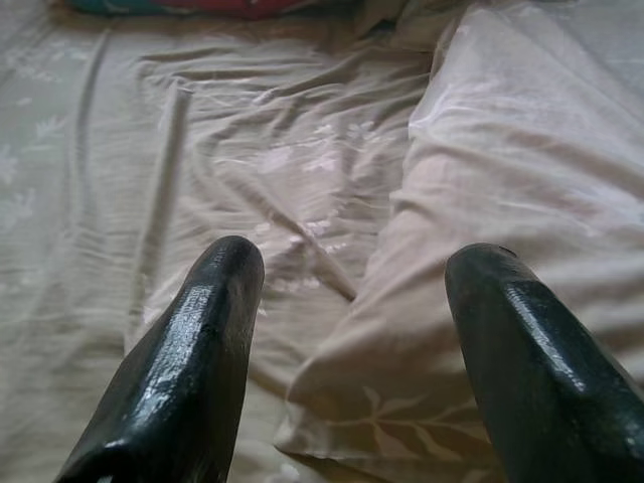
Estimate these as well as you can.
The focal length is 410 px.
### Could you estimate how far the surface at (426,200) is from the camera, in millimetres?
339 millimetres

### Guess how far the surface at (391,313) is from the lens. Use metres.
0.277 metres

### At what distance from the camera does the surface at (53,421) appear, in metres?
0.327 metres

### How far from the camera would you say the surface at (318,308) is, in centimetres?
39.0 centimetres

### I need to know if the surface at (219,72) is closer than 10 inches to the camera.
no

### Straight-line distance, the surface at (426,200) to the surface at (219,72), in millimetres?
502 millimetres

